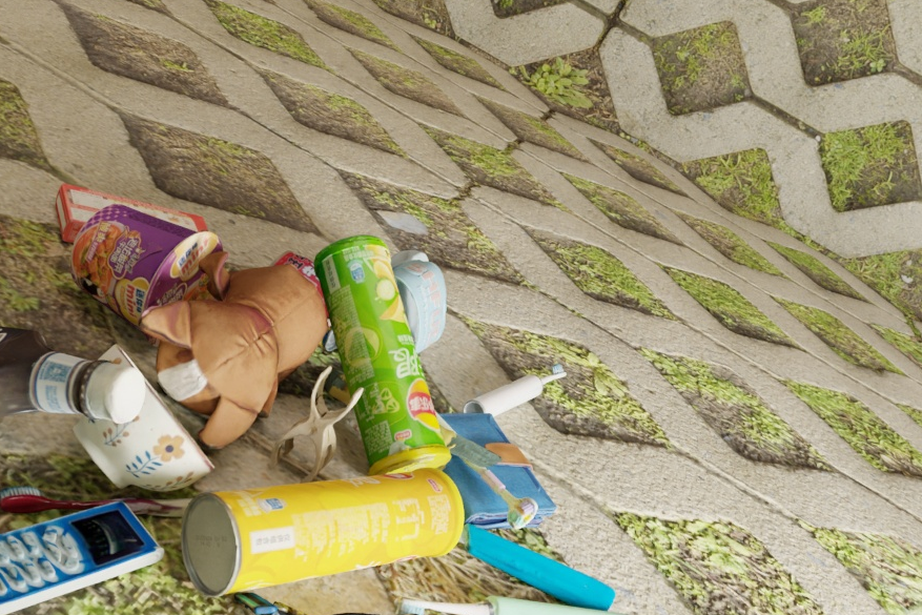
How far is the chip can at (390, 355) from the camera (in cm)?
85.0
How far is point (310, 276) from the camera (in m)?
0.941
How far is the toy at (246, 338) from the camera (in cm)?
79.4
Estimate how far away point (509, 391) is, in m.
1.055
